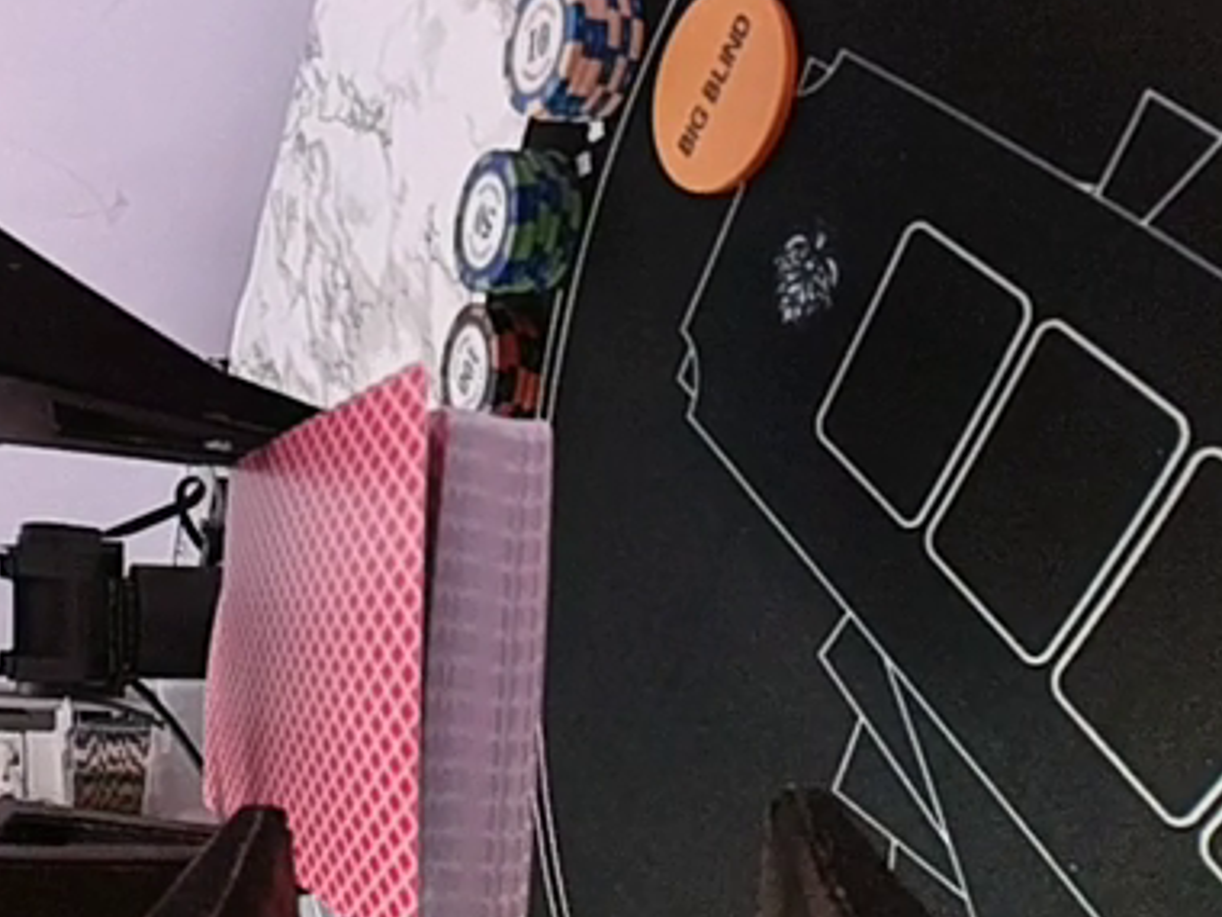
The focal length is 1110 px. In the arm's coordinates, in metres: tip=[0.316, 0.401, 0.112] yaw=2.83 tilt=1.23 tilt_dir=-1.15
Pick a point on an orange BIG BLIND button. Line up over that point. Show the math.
Orange BIG BLIND button: at (728, 62)
Going straight down, the gripper lands at: (1118, 743)
Offset right in the picture ≈ -0.070 m
Offset up in the picture ≈ 0.143 m
Picture right, in the arm's axes = (cos(yaw), sin(yaw)) = (cos(2.83), sin(2.83)) = (-0.952, 0.307)
Picture up, in the arm's axes = (-sin(yaw), cos(yaw)) = (-0.307, -0.952)
Move = offset right × picture right + offset up × picture up = -0.070 × (-0.952, 0.307) + 0.143 × (-0.307, -0.952) = (0.023, -0.158) m
New position = tip + move = (0.316, 0.401) + (0.023, -0.158) = (0.339, 0.243) m
Length of the move = √(0.023² + (-0.158)²) = 0.160 m
Lined up before moving (within 0.02 m)? 0.160 ≥ 0.02, so no
